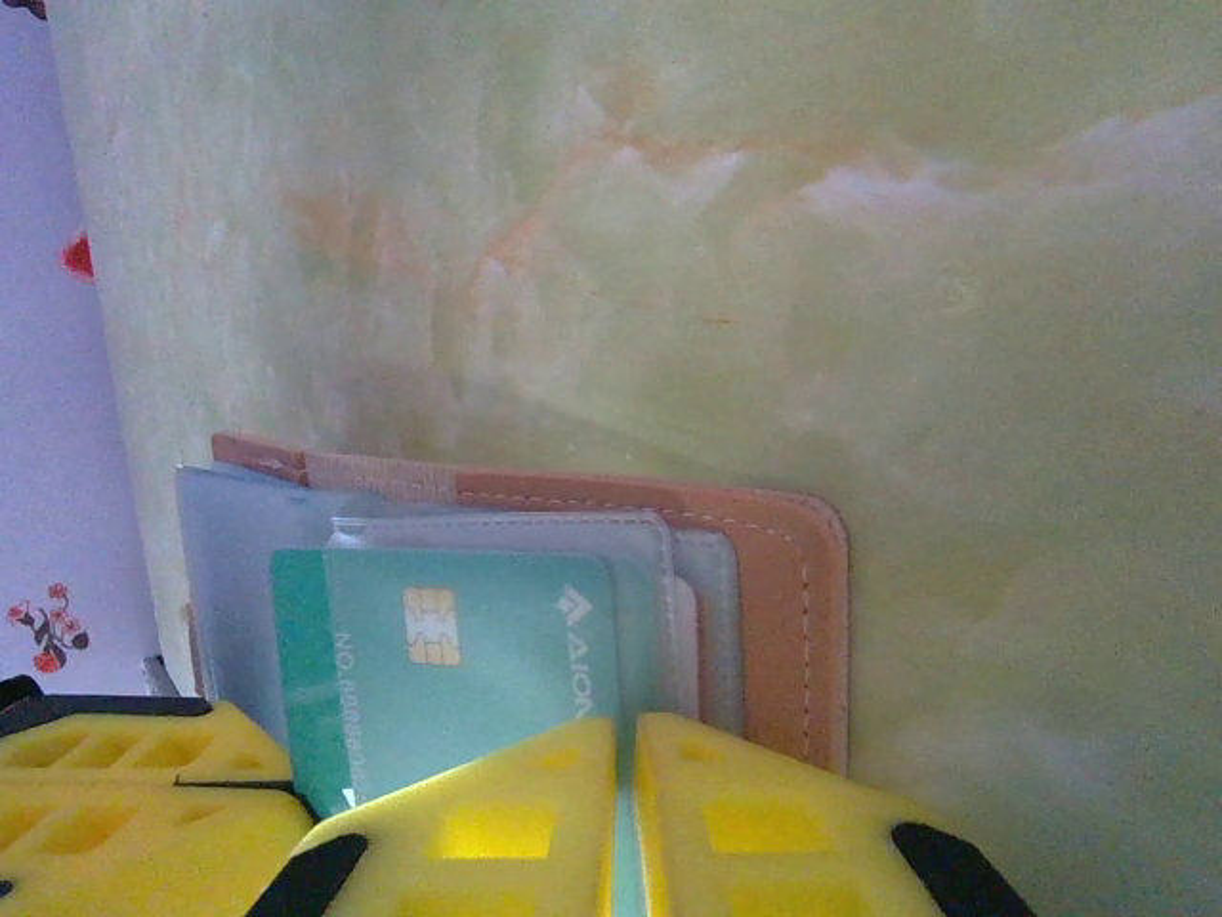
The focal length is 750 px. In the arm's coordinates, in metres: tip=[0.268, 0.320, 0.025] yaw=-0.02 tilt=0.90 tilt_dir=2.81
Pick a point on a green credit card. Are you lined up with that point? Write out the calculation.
Green credit card: at (459, 669)
Where the gripper would land if it went straight down: (696, 718)
Gap right in the image: about -0.024 m
Gap up in the image: about 0.006 m
Image right, in the arm's axes = (cos(yaw), sin(yaw)) = (cos(-0.02), sin(-0.02)) = (1.000, -0.020)
Image up, in the arm's axes = (-sin(yaw), cos(yaw)) = (0.020, 1.000)
Move = gap right * image right + gap up * image up = -0.024 * (1.000, -0.020) + 0.006 * (0.020, 1.000) = (-0.024, 0.006) m
New position = tip + move = (0.268, 0.320) + (-0.024, 0.006) = (0.244, 0.326) m
Length of the move = sqrt((-0.024)^2 + 0.006^2) = 0.025 m
Lined up (within 0.02 m)? 0.025 >= 0.02, so no
